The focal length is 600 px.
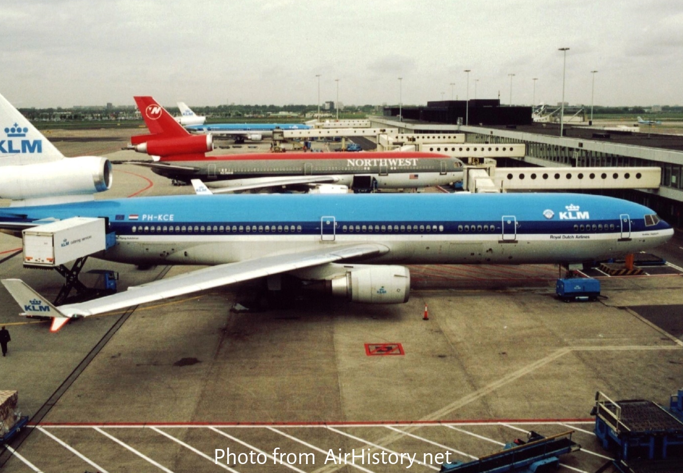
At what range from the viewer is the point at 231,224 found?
103ft

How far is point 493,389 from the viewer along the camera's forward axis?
21.4m

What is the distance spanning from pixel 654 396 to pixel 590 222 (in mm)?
13432

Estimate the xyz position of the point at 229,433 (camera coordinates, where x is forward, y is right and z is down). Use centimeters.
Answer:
(1817, -342, 600)

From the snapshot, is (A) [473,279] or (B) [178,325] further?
(A) [473,279]

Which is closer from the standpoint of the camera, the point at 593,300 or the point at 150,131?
the point at 593,300

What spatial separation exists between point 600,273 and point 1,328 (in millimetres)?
33117

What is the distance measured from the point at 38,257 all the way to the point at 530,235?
24.0m

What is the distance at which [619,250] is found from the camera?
32.9 m

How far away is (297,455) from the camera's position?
16.8 meters

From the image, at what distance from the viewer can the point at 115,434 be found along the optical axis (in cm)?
1805

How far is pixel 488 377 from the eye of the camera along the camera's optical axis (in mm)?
22329

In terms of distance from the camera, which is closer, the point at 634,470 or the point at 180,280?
the point at 634,470

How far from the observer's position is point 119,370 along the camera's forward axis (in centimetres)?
2297

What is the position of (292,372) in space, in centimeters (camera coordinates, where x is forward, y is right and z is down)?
(2272, -186, 516)

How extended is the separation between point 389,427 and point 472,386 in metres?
4.45

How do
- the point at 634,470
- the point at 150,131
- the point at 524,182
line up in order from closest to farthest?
the point at 634,470 → the point at 524,182 → the point at 150,131

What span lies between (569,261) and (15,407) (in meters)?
27.4

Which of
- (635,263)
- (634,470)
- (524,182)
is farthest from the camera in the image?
(524,182)

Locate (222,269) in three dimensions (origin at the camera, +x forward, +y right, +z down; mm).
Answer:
(27254, -5450, 1504)

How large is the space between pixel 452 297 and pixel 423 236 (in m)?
3.84

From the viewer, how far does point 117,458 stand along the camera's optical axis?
658 inches

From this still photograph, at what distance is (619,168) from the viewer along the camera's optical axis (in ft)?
161
